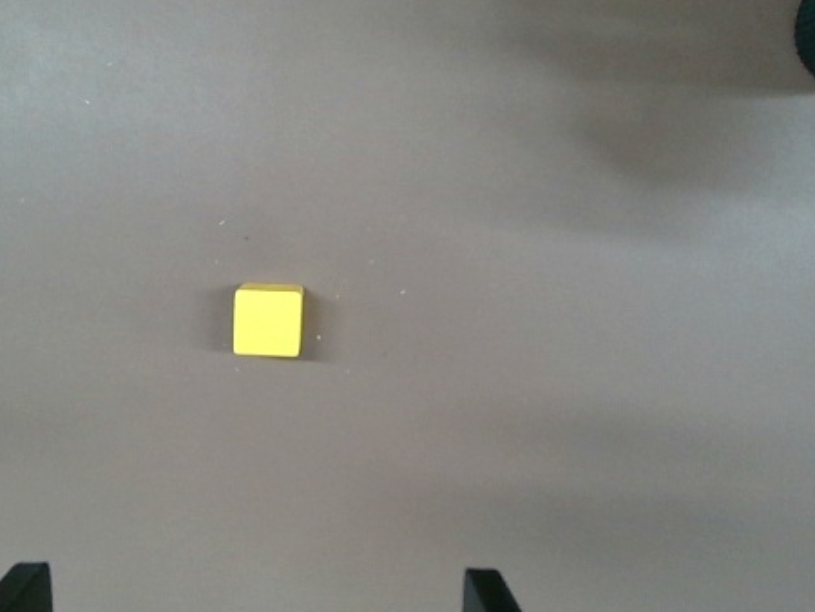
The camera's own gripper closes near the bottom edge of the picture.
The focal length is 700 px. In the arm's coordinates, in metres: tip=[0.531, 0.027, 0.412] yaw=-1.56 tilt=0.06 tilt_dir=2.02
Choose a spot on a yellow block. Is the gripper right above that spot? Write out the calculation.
Yellow block: pixel (267, 310)
Going straight down, the gripper lands at: (321, 331)
Gap right in the picture ≈ -0.039 m
Gap up in the picture ≈ 0.023 m
Picture right, in the arm's axes = (cos(yaw), sin(yaw)) = (cos(-1.56), sin(-1.56)) = (0.011, -1.000)
Picture up, in the arm's axes = (-sin(yaw), cos(yaw)) = (1.000, 0.011)
Move = gap right × picture right + gap up × picture up = -0.039 × (0.011, -1.000) + 0.023 × (1.000, 0.011) = (0.023, 0.039) m
Target = tip + move = (0.531, 0.027) + (0.023, 0.039) = (0.554, 0.066) m
Length of the move = √(0.023² + 0.039²) = 0.045 m
Lined up (within 0.02 m)? 0.045 ≥ 0.02, so no
